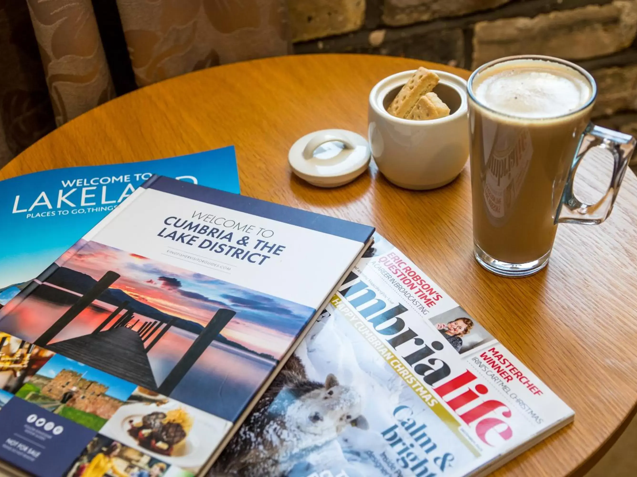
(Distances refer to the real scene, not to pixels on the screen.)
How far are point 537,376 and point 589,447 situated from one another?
0.06 m

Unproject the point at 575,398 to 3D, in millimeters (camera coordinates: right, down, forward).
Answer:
(188, 117, 432)

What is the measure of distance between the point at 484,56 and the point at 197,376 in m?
0.92

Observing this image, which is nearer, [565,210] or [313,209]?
[565,210]

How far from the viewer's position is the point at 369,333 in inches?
18.7

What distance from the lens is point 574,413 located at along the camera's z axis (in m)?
0.42

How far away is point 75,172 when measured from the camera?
0.68m

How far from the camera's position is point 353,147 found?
658 millimetres

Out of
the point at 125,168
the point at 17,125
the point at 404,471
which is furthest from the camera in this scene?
the point at 17,125

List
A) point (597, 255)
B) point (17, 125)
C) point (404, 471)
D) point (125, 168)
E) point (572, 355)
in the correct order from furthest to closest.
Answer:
point (17, 125) > point (125, 168) > point (597, 255) > point (572, 355) > point (404, 471)

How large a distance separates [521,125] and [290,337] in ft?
0.77

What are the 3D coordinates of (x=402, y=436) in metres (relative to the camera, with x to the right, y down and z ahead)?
(0.06, 0.14, 0.40)

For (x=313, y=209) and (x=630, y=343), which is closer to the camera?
(x=630, y=343)

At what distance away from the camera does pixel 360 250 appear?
0.53 meters

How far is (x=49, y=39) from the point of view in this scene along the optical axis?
80 cm

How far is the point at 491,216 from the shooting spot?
1.66 feet

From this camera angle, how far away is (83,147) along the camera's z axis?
724 mm

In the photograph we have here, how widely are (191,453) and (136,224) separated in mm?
256

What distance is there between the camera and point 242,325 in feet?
1.51

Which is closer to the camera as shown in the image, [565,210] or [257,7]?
[565,210]

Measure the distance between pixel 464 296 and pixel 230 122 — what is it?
390 mm

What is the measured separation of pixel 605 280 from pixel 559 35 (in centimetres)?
75

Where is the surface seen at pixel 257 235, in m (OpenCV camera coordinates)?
(-0.06, 0.00, 0.54)
